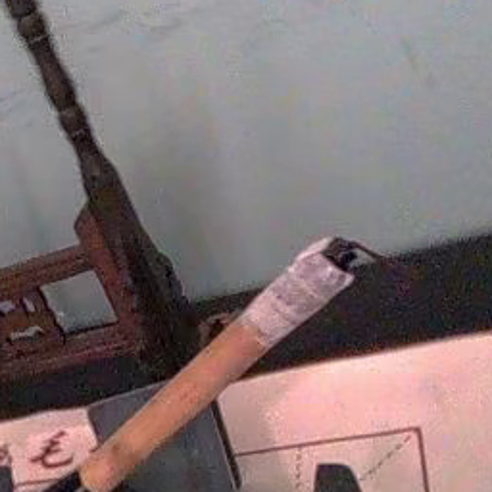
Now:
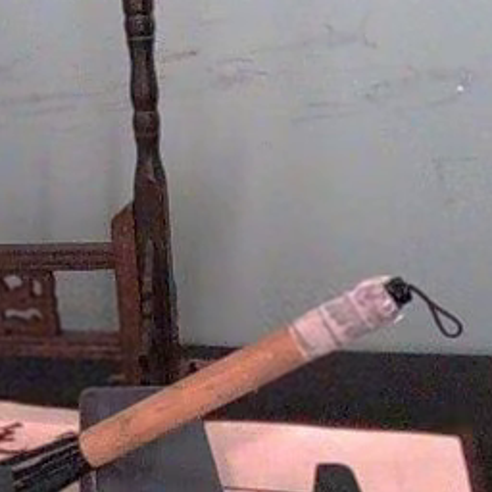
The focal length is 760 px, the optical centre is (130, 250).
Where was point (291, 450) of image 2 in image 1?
[325, 392]
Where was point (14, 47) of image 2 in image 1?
out of view
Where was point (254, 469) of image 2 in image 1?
[292, 423]
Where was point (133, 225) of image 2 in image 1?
[96, 224]
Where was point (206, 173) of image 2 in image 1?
[174, 129]
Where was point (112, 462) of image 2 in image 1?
[118, 485]
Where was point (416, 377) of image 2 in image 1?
[444, 273]
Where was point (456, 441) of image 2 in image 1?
out of view
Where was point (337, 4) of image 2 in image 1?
out of view
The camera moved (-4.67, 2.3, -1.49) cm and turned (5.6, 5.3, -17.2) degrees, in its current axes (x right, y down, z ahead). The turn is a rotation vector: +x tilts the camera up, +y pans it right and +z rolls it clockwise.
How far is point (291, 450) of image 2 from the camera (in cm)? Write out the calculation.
Same point in image 1: (325, 392)
Lens distortion: small
With the camera's turn undone = (325, 392) rotated by (-5.6, -5.3, 17.2) degrees = (195, 508)
Parallax in x = 195 − 291 = -96 px
Pixels from centre = 195 − 130 = 65 px
Depth = (focal length × move right − pixels from centre × move ahead) ÷ parallax = (760 × (-4.67) − 65 × (-1.49)) ÷ (-96) = (-3549.2 − (-96.85)) ÷ (-96) = -3452.35 ÷ (-96) = 36.0 cm
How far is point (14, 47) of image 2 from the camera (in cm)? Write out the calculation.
Same point in image 1: out of view, so can't triangulate
Depth by eye ≈ 45.6 cm
